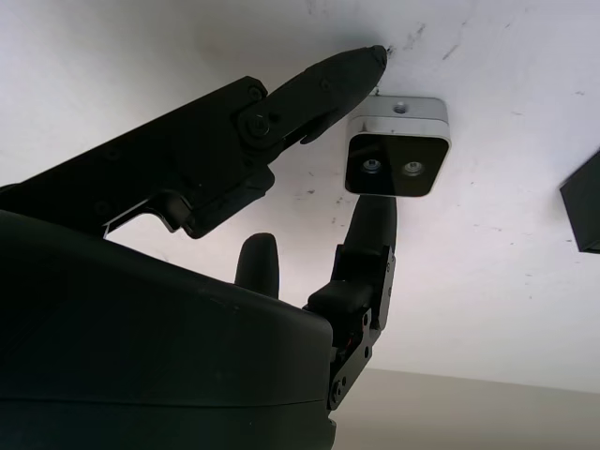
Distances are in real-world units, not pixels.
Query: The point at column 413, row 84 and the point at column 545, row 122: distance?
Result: ~6.2 centimeters
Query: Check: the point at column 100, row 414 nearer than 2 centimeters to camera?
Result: no
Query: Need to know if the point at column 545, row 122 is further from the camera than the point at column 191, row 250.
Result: no
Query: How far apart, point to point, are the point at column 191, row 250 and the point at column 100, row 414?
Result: ~25.2 centimeters
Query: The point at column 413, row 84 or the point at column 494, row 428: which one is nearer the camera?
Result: the point at column 413, row 84
